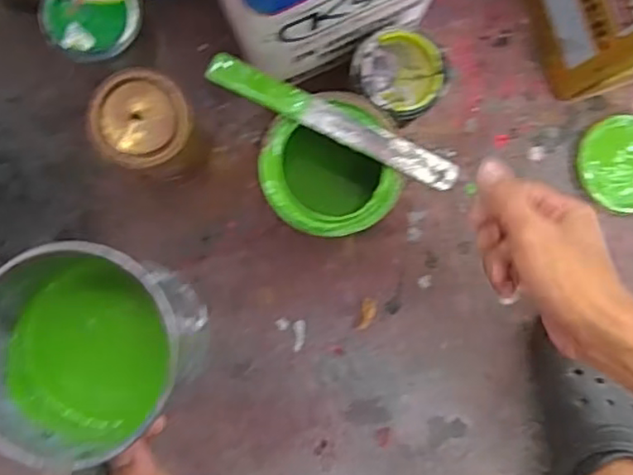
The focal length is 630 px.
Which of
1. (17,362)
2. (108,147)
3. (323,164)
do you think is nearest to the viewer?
(17,362)

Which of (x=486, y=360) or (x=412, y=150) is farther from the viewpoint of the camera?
(x=486, y=360)

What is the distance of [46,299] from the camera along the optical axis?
0.271m

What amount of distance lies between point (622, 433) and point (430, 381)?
0.555 feet

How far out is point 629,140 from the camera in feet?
2.007

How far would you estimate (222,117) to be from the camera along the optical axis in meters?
0.590

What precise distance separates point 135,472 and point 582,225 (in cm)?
31.1

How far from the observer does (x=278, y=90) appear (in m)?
0.467

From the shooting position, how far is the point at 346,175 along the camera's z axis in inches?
23.01

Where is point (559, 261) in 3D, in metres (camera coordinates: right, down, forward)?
(0.155, 0.015, 0.399)

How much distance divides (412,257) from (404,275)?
19mm

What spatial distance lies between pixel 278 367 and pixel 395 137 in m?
0.255

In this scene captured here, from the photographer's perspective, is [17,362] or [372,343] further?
[372,343]

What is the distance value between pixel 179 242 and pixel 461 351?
28.9 centimetres

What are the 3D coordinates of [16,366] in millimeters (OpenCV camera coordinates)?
(-126, 54, 264)

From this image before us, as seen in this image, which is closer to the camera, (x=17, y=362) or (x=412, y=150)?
(x=17, y=362)

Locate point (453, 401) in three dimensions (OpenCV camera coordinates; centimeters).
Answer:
(13.3, 15.9, 60.6)

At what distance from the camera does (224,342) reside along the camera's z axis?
594mm

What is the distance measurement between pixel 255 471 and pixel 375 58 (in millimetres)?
393

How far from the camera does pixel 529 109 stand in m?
0.613

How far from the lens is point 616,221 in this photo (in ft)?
2.012

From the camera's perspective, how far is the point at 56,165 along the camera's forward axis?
0.591m

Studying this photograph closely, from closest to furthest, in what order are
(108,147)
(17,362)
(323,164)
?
(17,362), (108,147), (323,164)
